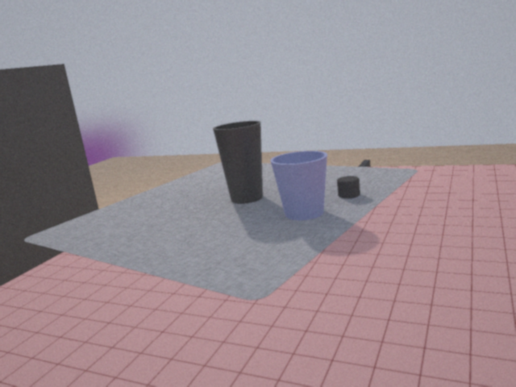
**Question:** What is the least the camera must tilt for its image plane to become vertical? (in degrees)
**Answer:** 16

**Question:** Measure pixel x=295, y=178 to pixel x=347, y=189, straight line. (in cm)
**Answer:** 11.0

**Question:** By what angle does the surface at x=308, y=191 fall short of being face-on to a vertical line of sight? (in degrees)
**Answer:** 82

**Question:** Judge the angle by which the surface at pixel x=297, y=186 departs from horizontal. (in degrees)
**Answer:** 82

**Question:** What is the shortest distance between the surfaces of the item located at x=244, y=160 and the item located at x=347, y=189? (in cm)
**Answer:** 11.2

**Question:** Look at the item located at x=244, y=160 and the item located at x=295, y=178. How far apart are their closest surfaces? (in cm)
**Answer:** 5.8

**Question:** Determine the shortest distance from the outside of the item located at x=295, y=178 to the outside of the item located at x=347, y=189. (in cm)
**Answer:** 4.2

